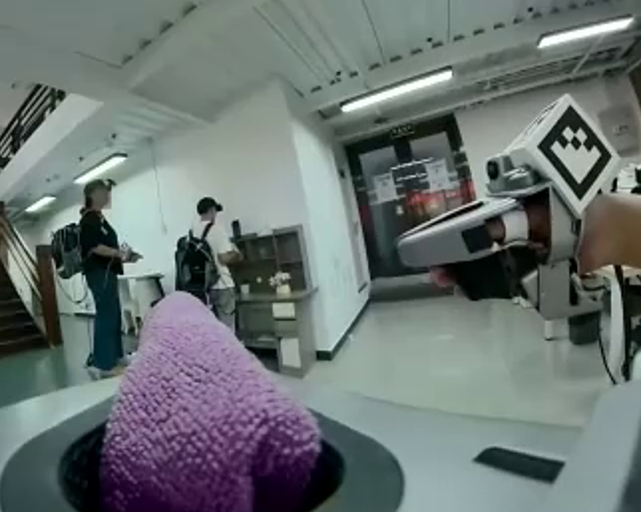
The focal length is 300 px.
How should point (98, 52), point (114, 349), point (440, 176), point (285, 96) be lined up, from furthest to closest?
1. point (440, 176)
2. point (285, 96)
3. point (114, 349)
4. point (98, 52)

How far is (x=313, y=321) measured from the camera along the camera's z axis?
293.5cm

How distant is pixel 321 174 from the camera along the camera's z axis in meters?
3.512

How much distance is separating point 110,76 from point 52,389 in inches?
102.75

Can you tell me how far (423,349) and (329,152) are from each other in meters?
2.683

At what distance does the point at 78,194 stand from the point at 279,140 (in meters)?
3.621

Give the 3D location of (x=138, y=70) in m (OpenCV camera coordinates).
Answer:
(-1.298, -1.451, 1.734)

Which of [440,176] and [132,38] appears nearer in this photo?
[132,38]

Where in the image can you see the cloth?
(204, 439)

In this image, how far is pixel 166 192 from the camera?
3315 mm

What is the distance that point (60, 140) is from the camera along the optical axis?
213.7 cm

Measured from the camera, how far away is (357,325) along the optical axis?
391.6cm

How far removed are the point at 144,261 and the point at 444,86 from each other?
4.774 metres

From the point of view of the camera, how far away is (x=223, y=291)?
2432mm

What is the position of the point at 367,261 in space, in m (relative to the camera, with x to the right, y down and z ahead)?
(0.795, 0.104, 5.380)

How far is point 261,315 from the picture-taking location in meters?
3.012

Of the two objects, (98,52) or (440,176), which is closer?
(98,52)

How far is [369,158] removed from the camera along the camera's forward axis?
5339 mm
